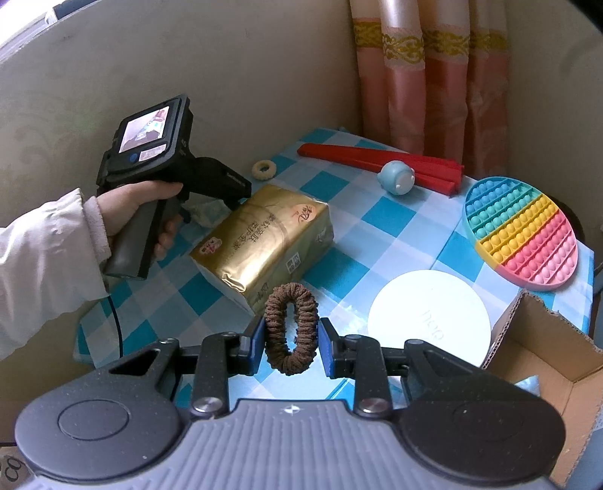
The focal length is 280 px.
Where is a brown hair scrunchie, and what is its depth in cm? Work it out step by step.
Location: (290, 363)
Endpoints: (290, 282), (292, 374)
Apparent size = √((292 - 290)² + (374 - 282)²) = 92 px
Real size ≈ 4.9 cm
Distance from the camera = focal length × real size / apparent size = 280 × 4.9 / 92 = 14.9 cm
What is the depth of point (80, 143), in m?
0.239
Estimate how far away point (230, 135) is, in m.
0.395
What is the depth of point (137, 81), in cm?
25.2
